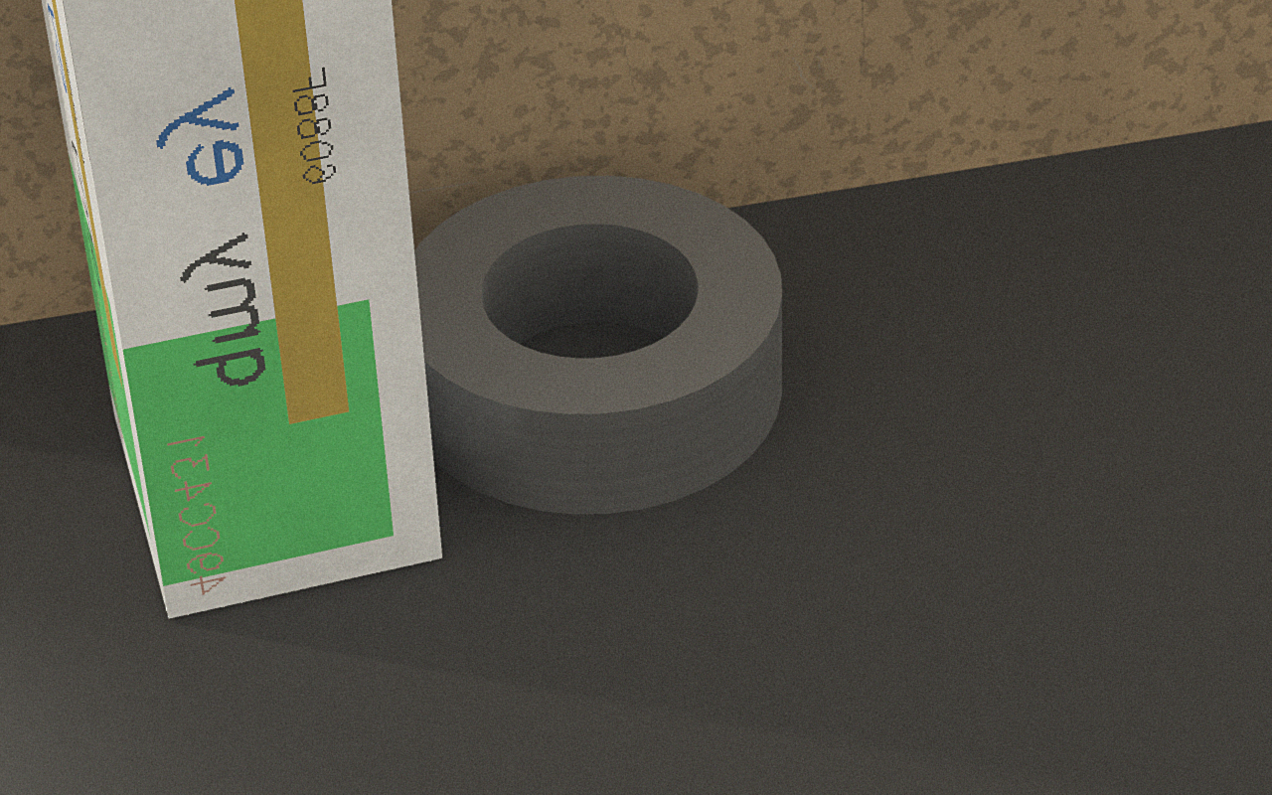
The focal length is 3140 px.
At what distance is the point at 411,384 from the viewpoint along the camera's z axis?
1.392 ft

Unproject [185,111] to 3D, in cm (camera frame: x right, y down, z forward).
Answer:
(-5.5, -3.5, 38.7)

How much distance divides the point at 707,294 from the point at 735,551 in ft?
0.131

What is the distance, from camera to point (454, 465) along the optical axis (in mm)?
458

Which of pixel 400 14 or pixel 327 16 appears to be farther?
pixel 400 14

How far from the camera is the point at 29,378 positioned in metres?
0.480

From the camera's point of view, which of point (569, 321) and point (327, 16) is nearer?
point (327, 16)

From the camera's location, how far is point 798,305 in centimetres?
48.9

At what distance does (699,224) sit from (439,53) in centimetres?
4.7

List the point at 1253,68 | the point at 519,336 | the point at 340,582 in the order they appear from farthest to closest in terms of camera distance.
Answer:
1. the point at 1253,68
2. the point at 519,336
3. the point at 340,582

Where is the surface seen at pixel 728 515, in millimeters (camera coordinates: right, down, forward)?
(13, 17, 452)

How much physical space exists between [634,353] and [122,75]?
9.9 centimetres

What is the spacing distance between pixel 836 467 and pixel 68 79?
12.9 centimetres

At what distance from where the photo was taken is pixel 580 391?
0.445 metres

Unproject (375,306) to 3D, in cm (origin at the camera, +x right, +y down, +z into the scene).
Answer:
(-3.4, -1.2, 41.4)

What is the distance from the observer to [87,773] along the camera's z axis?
41.7cm

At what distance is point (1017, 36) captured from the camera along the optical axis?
1.641 ft

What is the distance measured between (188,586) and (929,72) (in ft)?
0.489

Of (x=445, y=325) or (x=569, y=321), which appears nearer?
(x=445, y=325)

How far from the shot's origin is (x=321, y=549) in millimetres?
438

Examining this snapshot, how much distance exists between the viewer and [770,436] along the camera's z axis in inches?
18.31

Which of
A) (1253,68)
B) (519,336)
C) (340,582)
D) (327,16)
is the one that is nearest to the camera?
(327,16)

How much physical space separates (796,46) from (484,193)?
5.4 cm
